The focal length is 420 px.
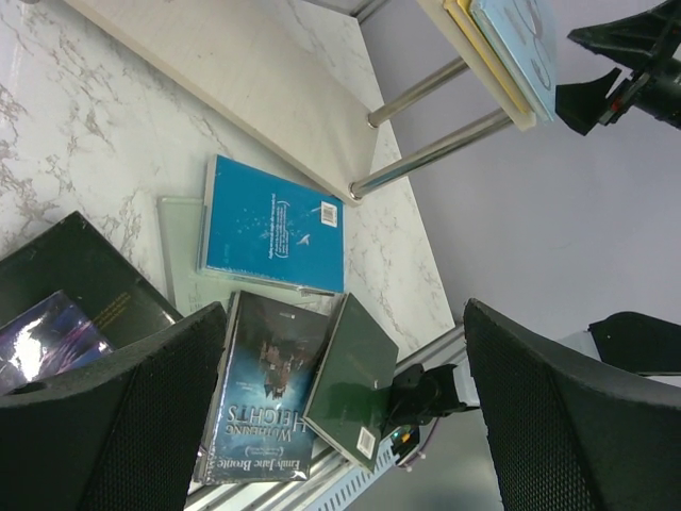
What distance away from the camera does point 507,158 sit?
785 mm

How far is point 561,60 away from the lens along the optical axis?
0.689 metres

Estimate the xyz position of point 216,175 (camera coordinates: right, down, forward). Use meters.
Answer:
(-0.162, -0.102, 0.518)

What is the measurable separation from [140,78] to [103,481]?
57.4 centimetres

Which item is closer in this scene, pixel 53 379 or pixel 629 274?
pixel 53 379

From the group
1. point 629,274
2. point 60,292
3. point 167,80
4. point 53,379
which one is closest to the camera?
point 53,379

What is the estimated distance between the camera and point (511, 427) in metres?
0.105

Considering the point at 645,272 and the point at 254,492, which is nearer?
the point at 254,492

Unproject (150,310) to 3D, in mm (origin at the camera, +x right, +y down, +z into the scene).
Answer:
(-209, 57, 443)

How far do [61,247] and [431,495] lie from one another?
669 millimetres

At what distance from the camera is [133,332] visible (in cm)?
42.7

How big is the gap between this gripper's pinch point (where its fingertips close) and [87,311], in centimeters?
35.9

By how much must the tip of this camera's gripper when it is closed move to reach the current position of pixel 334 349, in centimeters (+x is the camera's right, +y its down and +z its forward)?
(-1.5, 11.3, 44.1)

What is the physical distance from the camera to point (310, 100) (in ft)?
2.104

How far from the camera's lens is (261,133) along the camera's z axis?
1.843 ft

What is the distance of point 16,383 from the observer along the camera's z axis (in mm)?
339

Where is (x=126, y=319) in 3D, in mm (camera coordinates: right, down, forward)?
(-227, 65, 425)

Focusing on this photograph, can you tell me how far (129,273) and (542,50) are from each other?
515mm

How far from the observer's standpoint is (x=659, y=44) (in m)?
0.405

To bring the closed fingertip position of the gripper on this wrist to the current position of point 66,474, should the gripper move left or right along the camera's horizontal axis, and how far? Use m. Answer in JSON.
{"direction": "left", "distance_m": 0.043}

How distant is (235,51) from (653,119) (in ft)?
2.061

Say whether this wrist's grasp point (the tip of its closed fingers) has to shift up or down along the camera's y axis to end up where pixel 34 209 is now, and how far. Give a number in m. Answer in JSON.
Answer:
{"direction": "up", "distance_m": 0.067}

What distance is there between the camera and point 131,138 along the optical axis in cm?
50.4

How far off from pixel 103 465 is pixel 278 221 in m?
0.503

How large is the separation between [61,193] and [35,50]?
0.165m

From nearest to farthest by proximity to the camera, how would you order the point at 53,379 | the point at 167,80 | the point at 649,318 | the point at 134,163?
the point at 53,379 → the point at 649,318 → the point at 134,163 → the point at 167,80

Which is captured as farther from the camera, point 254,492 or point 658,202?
point 658,202
